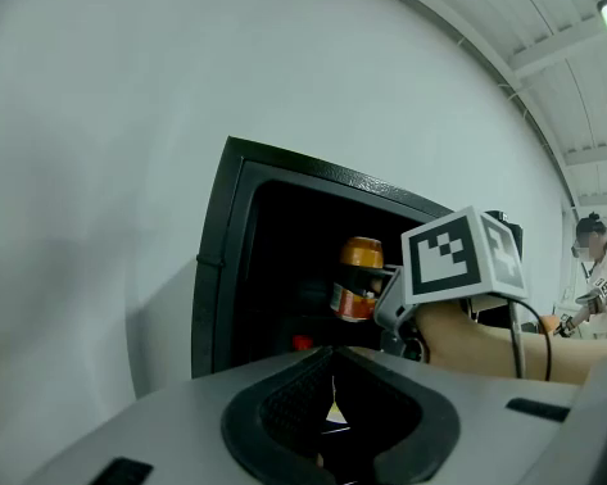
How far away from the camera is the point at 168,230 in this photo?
456 mm

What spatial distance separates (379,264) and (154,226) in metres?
0.526

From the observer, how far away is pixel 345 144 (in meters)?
0.577

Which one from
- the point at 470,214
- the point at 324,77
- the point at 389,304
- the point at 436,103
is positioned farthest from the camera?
the point at 436,103

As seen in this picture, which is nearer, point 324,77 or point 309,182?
point 309,182

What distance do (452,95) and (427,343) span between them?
126.6cm

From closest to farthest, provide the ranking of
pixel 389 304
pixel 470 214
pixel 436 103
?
1. pixel 470 214
2. pixel 389 304
3. pixel 436 103

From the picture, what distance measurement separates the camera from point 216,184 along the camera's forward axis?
0.165 m

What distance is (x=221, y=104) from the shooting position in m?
0.492

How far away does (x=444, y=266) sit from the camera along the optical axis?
4.34 inches

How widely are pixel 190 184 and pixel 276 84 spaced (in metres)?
0.405

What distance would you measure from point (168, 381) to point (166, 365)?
55 millimetres

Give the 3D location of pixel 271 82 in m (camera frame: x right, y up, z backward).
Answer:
(-0.114, 0.504, -0.525)

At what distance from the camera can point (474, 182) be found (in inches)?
28.58

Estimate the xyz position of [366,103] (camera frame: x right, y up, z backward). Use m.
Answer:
(0.212, 0.509, -0.599)

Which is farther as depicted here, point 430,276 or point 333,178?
point 333,178

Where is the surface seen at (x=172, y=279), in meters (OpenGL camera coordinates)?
(-0.334, -0.088, -0.451)

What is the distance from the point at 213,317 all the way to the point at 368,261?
191 millimetres

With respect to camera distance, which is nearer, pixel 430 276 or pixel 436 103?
pixel 430 276

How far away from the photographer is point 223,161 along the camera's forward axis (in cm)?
16.5

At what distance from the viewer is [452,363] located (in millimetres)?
116

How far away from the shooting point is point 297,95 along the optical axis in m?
0.543

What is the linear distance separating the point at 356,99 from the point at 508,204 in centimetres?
114.5
